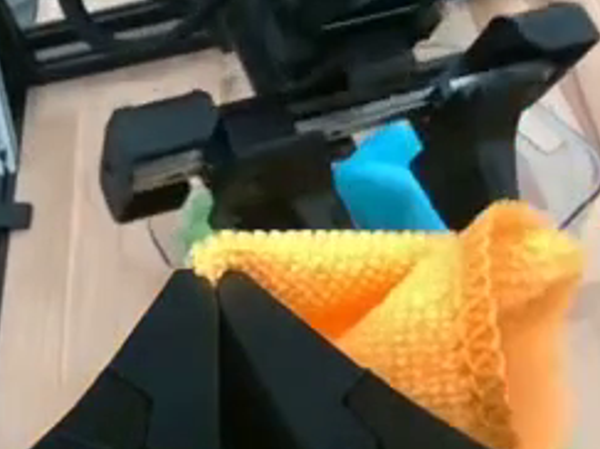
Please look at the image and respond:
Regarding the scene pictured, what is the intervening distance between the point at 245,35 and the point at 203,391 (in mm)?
228

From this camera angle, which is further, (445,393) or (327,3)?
(327,3)

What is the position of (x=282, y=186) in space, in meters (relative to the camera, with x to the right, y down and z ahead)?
(-0.007, -0.013, 0.265)

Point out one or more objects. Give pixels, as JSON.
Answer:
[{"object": "orange towel", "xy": [314, 272]}]

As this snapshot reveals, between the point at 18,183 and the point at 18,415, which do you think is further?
the point at 18,183

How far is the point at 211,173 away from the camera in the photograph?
264 mm

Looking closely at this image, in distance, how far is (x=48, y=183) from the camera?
0.698 metres

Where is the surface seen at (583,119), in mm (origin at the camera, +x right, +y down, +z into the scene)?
(214, -82, 663)

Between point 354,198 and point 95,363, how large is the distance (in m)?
0.228

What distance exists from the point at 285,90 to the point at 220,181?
0.040 metres

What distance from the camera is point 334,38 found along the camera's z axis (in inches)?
10.53

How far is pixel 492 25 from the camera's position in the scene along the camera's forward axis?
0.304 m

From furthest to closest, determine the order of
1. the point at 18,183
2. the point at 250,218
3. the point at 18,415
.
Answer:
the point at 18,183, the point at 18,415, the point at 250,218

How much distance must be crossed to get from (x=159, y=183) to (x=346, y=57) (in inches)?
2.97

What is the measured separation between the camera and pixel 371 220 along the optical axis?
1.962 ft

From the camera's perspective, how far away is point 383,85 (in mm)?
286

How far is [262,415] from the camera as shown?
7.8 cm

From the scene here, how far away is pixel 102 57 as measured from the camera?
761 mm
